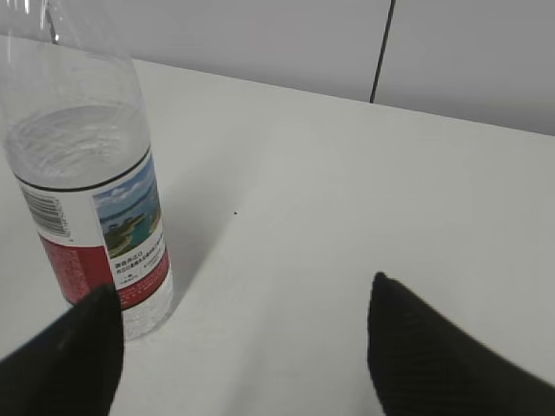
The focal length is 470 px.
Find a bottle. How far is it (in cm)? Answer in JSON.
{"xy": [85, 172], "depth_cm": 21.0}
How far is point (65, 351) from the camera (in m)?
0.086
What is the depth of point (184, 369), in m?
0.286
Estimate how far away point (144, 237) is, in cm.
25.0
